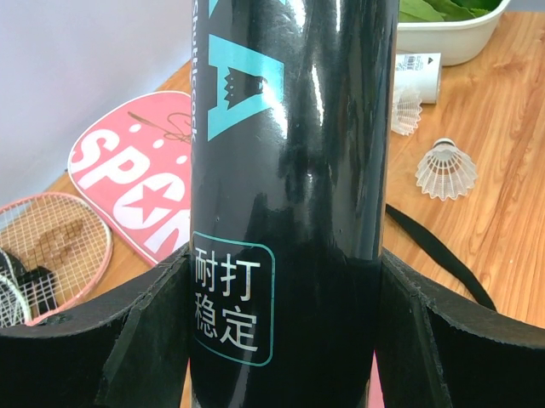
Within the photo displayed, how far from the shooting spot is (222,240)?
3.82 inches

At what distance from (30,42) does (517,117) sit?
0.708 meters

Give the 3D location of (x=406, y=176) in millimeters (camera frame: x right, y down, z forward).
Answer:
(164, -34, 442)

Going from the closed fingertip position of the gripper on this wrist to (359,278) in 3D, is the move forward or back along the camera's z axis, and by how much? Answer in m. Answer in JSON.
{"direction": "back", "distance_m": 0.048}

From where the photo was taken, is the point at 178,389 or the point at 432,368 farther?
the point at 178,389

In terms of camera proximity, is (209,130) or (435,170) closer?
(209,130)

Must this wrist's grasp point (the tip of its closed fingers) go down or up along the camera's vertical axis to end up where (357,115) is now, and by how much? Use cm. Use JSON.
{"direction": "up", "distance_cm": 4.1}

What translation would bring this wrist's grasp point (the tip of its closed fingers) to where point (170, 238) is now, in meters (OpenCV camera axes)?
(-0.131, 0.024, 0.312)

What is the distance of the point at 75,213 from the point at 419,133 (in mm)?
504

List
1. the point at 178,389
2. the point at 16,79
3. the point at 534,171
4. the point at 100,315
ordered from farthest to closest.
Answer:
the point at 16,79, the point at 534,171, the point at 178,389, the point at 100,315

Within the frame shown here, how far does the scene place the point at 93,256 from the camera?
0.495m

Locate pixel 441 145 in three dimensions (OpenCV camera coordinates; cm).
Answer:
(18.9, -6.5, 40.2)

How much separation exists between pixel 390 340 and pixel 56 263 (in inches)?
19.83

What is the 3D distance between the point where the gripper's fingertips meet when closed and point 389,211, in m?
0.294

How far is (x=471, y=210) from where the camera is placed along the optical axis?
1.276ft

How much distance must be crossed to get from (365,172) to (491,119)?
45.9cm

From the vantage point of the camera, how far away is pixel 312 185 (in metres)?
0.091

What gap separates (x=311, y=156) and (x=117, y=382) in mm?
64

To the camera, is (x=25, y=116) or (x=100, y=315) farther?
(x=25, y=116)

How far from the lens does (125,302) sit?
0.087 metres

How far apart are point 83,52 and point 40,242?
13.25 inches

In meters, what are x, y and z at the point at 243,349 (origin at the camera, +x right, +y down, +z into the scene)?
(-0.008, 0.039, 0.098)

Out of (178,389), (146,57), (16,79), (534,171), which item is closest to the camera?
(178,389)

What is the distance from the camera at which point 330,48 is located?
0.087 metres

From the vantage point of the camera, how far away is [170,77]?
77.5cm

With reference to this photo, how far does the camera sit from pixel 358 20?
0.088 m

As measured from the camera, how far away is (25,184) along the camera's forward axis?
0.632 meters
